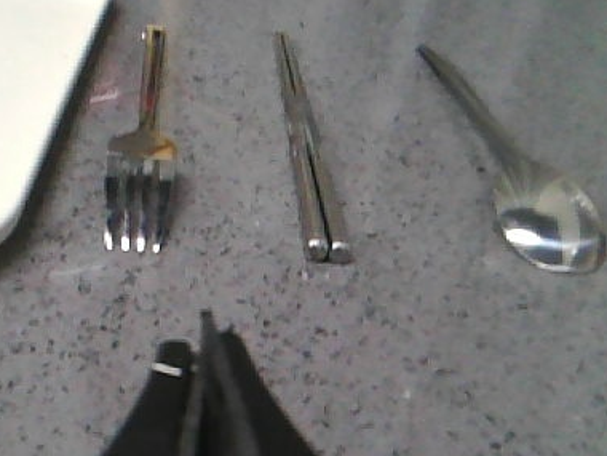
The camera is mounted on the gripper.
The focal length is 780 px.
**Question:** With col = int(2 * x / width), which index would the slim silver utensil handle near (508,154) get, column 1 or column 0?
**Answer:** column 1

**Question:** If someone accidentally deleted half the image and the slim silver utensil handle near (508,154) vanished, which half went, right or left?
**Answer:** right

